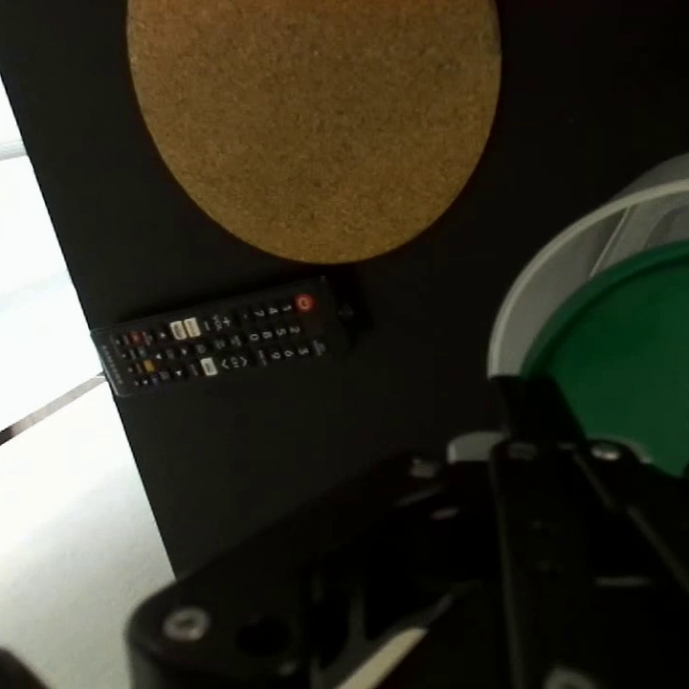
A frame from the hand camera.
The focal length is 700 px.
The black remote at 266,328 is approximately 4.1 cm in width.
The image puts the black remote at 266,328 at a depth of 36.4 cm.
